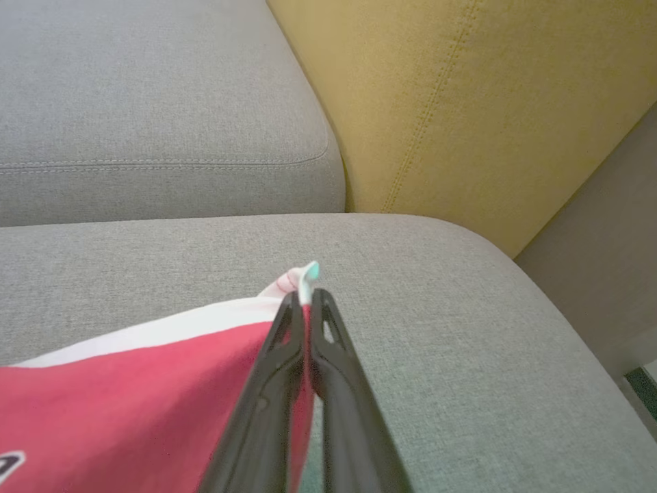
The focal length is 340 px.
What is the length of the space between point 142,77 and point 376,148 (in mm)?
291

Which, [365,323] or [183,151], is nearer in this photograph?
[365,323]

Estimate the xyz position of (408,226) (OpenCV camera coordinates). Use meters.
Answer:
(0.070, -0.017, 0.306)

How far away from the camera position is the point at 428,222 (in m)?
0.32

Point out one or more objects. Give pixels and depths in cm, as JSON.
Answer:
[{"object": "yellow backrest", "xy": [447, 88], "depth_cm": 33.7}]

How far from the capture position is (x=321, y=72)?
55.4cm

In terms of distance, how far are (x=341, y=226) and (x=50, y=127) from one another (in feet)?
1.02

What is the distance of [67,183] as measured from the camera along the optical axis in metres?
0.32

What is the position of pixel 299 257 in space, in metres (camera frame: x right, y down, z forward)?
(-0.021, 0.008, 0.239)

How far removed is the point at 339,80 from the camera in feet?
1.61

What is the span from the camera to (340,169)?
451 millimetres

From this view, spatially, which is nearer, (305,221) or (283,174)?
(305,221)

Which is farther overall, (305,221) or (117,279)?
(305,221)

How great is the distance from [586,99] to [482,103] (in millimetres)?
112

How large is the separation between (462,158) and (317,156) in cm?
16.2

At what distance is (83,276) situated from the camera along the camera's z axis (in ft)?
0.62

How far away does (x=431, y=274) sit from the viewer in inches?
10.21

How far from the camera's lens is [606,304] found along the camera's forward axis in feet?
1.58
